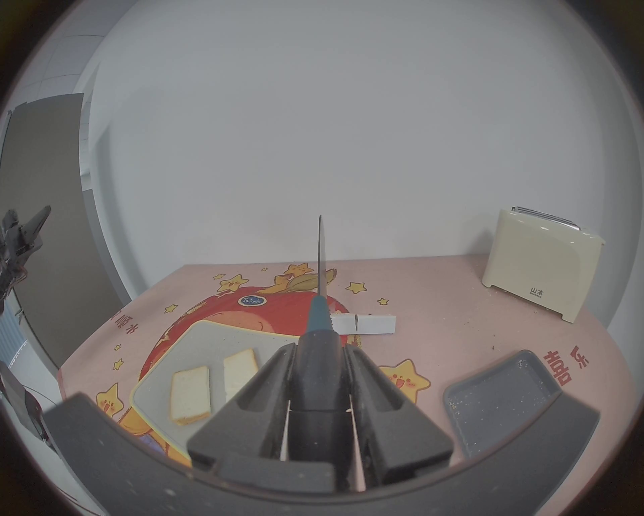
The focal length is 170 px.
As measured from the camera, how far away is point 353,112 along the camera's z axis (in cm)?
32.2

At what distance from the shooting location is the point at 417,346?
7.94 inches

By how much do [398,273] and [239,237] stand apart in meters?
0.448

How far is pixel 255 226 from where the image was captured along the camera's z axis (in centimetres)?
47.2

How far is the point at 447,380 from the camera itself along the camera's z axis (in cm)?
14.8

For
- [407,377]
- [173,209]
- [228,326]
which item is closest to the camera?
[407,377]

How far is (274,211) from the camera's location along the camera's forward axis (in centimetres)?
44.6

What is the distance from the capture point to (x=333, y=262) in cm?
46.8

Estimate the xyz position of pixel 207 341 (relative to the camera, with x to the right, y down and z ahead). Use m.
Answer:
(-0.189, 0.137, 0.240)

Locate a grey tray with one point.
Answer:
(500, 399)

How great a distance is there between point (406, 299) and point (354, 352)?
259 mm

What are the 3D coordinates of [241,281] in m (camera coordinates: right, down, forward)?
(-0.207, 0.059, 0.426)

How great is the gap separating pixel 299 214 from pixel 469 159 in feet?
1.510

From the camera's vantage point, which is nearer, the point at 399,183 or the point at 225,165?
the point at 399,183

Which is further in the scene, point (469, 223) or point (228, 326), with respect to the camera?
point (469, 223)

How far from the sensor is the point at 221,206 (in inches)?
18.13

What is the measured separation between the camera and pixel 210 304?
13.34 inches

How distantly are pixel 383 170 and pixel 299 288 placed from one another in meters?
0.331
